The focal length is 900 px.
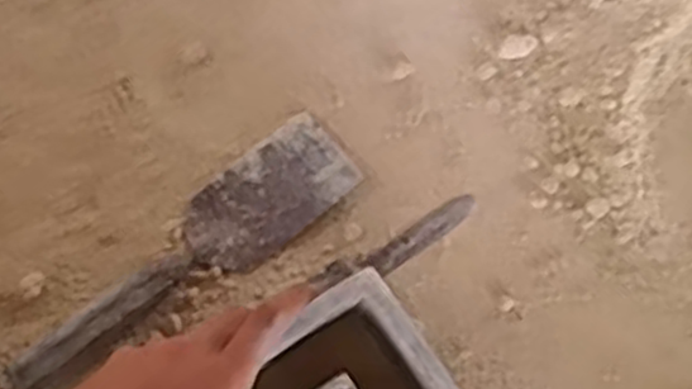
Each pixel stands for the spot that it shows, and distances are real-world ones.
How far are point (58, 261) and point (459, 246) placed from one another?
283 mm

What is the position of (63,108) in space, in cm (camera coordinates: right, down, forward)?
(-20.7, -6.3, 65.2)

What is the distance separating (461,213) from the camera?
0.564 m

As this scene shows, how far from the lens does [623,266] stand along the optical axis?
65.0 centimetres

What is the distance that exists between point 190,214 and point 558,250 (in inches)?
10.31

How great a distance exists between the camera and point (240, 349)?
0.464 m

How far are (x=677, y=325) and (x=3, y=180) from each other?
486mm

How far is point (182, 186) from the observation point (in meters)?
0.644

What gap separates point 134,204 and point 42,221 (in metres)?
0.067

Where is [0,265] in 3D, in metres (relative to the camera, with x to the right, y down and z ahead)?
(-0.243, 0.050, 0.623)

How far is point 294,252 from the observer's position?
635mm

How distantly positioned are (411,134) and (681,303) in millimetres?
221

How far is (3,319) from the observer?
0.615 metres

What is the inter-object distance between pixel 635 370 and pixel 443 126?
215 mm

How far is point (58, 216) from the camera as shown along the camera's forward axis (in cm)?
63.4

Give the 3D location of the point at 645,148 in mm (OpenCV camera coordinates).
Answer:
(215, -33, 666)

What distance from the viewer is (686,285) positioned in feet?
2.126

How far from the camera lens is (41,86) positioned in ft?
2.150
